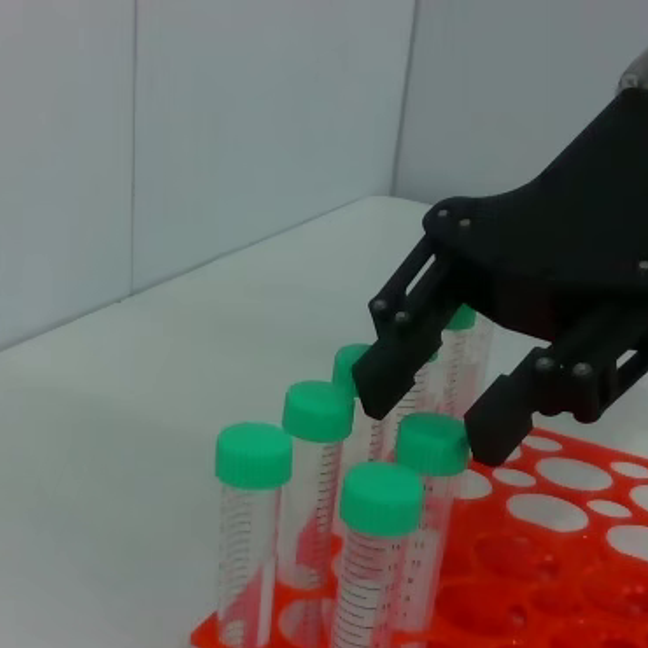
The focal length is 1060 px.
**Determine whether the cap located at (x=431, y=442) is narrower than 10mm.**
Nope

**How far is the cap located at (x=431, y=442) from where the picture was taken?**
30.0cm

